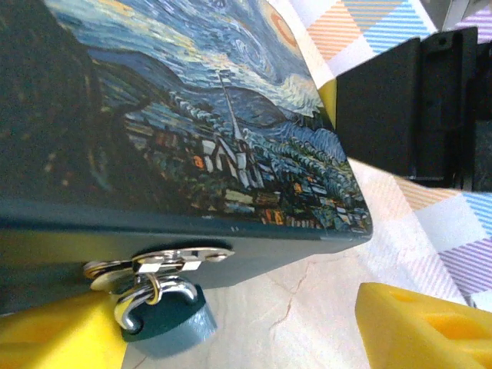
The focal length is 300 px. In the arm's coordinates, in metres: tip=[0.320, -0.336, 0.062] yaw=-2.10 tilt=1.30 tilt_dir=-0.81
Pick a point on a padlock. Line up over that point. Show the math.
Padlock: pixel (165, 319)
Going straight down, the gripper lands at: (164, 330)
Error right in the picture ≈ -0.023 m
Error up in the picture ≈ -0.009 m, ignoring height (the point only appears above the landing spot because of the viewpoint)
Picture right, in the arm's axes = (cos(yaw), sin(yaw)) = (cos(-2.10), sin(-2.10)) = (-0.505, -0.863)
Picture up, in the arm's axes = (-sin(yaw), cos(yaw)) = (0.863, -0.505)
Move = error right × picture right + error up × picture up = -0.023 × (-0.505, -0.863) + (-0.009) × (0.863, -0.505) = (0.004, 0.024) m
Goal = tip + move = (0.320, -0.336) + (0.004, 0.024) = (0.324, -0.312) m
Length of the move = √(0.004² + 0.024²) = 0.024 m
Lined up already (within 0.02 m)? 0.024 ≥ 0.02, so no
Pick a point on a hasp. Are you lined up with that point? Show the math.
Hasp: pixel (161, 261)
Going straight down, the gripper lands at: (164, 330)
Error right in the picture ≈ -0.036 m
Error up in the picture ≈ -0.004 m
Picture right, in the arm's axes = (cos(yaw), sin(yaw)) = (cos(-2.10), sin(-2.10)) = (-0.505, -0.863)
Picture up, in the arm's axes = (-sin(yaw), cos(yaw)) = (0.863, -0.505)
Move = error right × picture right + error up × picture up = -0.036 × (-0.505, -0.863) + (-0.004) × (0.863, -0.505) = (0.015, 0.033) m
Goal = tip + move = (0.320, -0.336) + (0.015, 0.033) = (0.335, -0.303) m
Length of the move = √(0.015² + 0.033²) = 0.036 m
Lined up (within 0.02 m)? 0.036 ≥ 0.02, so no
